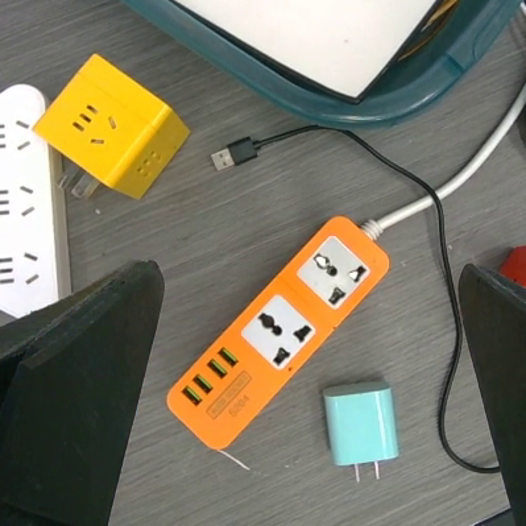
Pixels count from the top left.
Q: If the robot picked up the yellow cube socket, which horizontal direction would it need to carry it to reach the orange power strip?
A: right
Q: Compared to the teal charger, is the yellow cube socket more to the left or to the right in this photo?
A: left
